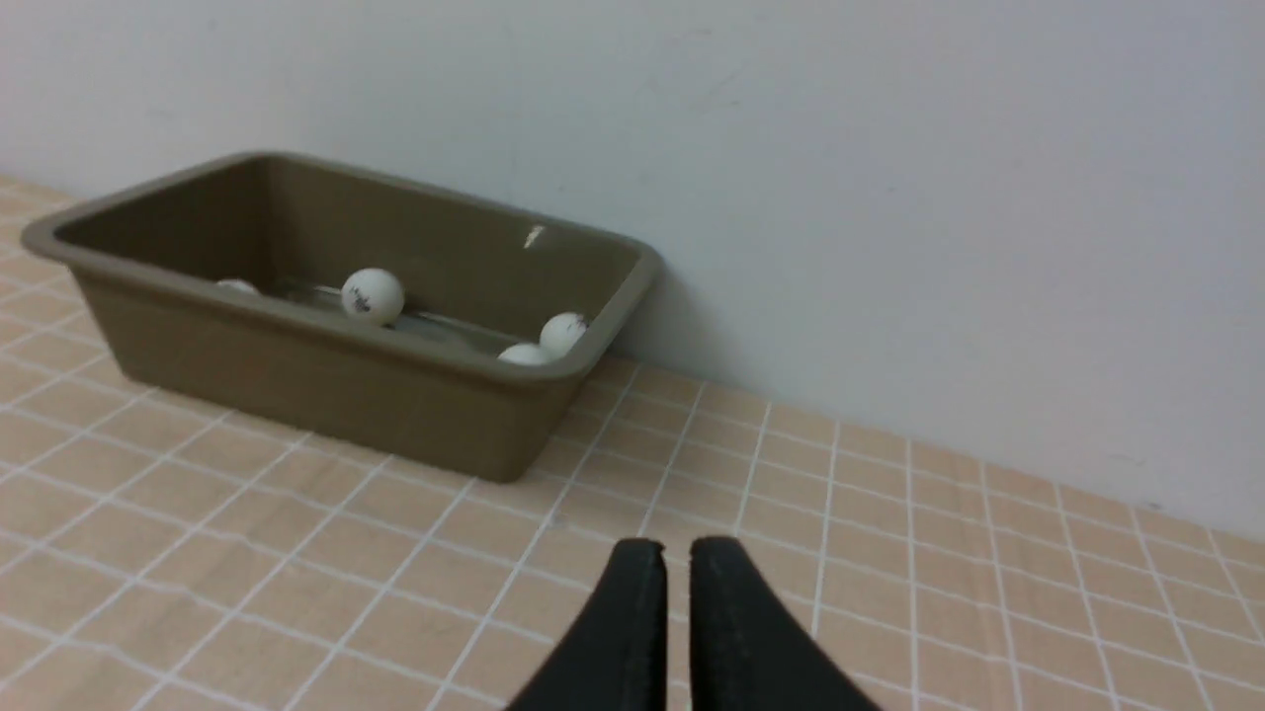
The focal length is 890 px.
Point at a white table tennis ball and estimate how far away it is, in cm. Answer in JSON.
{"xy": [371, 289], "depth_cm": 60.1}
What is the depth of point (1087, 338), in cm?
54.6
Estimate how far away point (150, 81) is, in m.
0.672
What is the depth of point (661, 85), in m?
0.563
